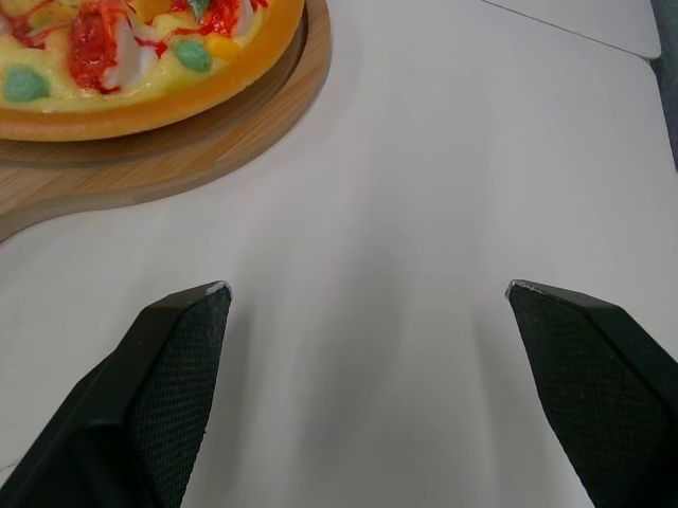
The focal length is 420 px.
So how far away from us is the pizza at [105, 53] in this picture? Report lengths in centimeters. 12
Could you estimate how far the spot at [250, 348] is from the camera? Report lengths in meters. 0.13
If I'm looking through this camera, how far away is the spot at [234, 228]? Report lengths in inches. 6
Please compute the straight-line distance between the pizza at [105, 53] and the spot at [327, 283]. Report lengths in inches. 4
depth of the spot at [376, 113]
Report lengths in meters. 0.18
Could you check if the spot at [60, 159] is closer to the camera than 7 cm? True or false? False
